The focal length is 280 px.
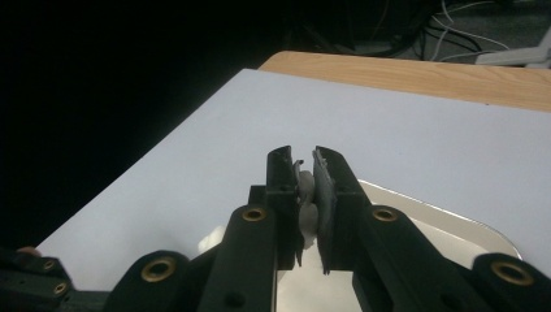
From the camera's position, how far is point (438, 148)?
276 mm

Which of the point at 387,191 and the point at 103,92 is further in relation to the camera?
the point at 103,92

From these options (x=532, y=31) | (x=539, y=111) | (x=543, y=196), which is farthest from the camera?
(x=532, y=31)

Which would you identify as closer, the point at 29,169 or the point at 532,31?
the point at 29,169

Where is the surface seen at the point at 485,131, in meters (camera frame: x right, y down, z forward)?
(0.203, -0.023, 0.270)

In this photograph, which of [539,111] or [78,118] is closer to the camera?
[539,111]

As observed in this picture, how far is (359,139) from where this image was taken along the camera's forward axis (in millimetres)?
320

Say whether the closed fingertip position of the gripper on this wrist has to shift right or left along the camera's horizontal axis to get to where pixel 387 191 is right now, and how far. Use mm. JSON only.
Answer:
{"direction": "right", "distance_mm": 88}

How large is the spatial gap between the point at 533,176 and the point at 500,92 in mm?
133

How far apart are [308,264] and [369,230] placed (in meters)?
0.189

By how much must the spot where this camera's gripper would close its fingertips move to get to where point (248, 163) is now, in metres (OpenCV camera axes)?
(-0.042, 0.003, 0.246)

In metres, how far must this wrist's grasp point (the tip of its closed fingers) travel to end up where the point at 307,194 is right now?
0.019

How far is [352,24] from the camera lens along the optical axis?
1324mm

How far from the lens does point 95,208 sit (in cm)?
40.7

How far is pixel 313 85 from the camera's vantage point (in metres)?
0.427

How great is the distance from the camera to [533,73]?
0.320m

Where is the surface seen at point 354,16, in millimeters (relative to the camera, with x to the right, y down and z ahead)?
(366, -646, 1301)

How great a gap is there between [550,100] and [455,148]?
11.7 centimetres

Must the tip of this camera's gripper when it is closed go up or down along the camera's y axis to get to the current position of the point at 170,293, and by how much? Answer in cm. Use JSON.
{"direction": "down", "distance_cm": 1.9}

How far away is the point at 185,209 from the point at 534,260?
0.322 meters

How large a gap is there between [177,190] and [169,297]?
337mm

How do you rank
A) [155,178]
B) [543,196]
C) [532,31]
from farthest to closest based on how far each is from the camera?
[532,31], [155,178], [543,196]

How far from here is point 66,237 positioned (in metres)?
0.385

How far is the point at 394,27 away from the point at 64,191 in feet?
4.681

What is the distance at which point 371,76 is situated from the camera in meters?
0.424

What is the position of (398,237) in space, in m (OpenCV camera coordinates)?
(0.027, 0.018, 0.063)

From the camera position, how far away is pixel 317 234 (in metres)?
0.090
